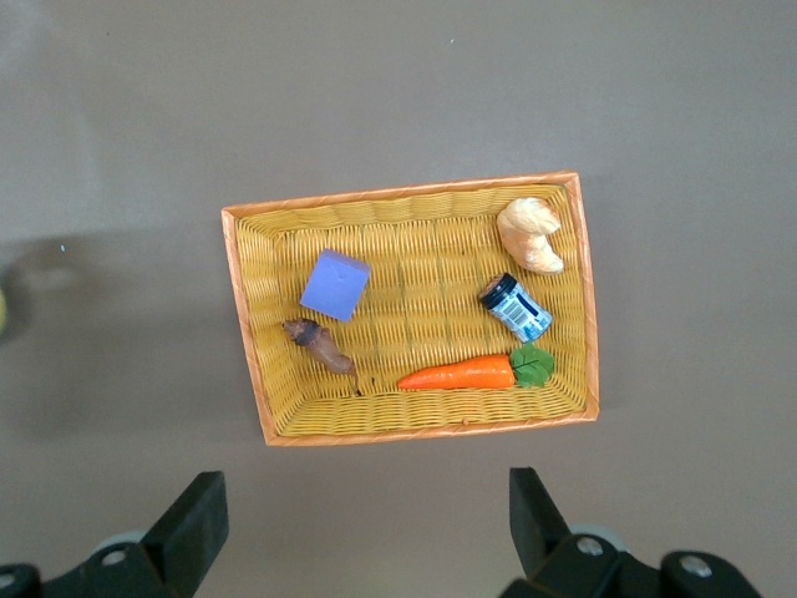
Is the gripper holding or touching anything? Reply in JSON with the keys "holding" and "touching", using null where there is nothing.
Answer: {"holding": null, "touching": null}
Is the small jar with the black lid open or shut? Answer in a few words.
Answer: Shut, lying on its side
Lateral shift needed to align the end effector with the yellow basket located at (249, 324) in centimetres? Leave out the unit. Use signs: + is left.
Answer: +15.6
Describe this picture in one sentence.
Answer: A woven basket on a plain grey surface holds a blue-purple block, a small brown toy animal, a carrot with a green top, a small jar with a black lid and a piece of bread, with two black gripper fingers at the bottom of the view.
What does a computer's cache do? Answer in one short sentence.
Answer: It keeps recently or often used data close at hand so it can be reached faster.
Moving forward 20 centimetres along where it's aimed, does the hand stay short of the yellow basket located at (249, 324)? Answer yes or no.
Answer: yes
